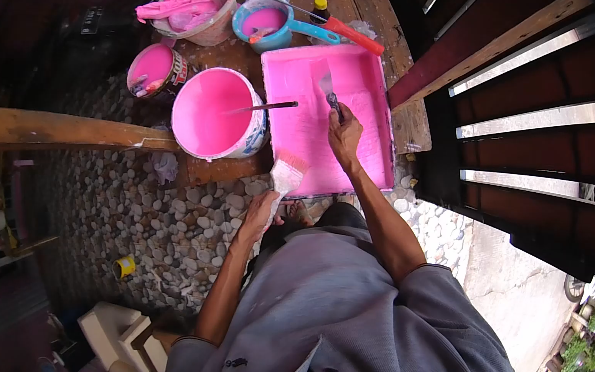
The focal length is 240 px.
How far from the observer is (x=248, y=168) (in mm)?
602

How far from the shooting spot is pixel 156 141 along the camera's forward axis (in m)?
0.449

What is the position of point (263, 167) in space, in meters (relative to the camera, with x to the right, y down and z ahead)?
(-0.087, -0.048, 0.605)

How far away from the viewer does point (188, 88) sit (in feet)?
1.380

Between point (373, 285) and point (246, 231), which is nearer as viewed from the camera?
point (373, 285)

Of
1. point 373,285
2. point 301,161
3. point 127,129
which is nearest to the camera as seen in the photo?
point 373,285

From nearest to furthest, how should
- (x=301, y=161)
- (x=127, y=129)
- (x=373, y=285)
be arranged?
(x=373, y=285), (x=127, y=129), (x=301, y=161)

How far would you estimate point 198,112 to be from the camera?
511 mm

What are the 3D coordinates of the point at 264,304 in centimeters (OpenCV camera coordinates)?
(-4.3, 16.3, 29.5)

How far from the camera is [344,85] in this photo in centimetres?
53.3

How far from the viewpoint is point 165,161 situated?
0.562 metres

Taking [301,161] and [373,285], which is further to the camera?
[301,161]

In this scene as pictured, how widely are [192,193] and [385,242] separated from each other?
4.246 ft

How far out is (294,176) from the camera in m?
0.514

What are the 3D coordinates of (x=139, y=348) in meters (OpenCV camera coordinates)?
(-0.999, 1.043, 0.986)

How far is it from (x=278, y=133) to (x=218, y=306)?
1.283 feet

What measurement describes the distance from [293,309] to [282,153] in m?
0.329

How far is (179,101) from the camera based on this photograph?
1.368ft

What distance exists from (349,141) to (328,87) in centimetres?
14.9

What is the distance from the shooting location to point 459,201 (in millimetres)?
852

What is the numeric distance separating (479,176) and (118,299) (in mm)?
3288

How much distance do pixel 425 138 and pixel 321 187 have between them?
1.054 ft
